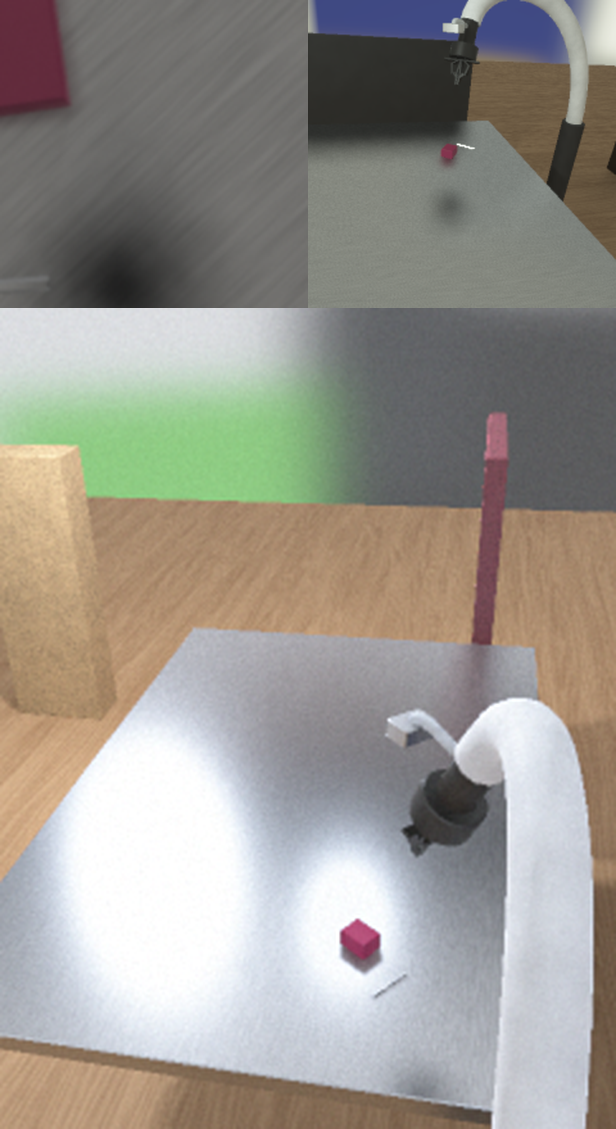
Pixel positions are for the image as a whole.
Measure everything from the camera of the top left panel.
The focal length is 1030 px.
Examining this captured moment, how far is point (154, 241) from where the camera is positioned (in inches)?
13.49

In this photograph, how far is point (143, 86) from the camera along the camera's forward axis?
343 mm

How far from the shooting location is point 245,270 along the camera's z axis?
0.34 meters

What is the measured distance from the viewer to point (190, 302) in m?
0.34
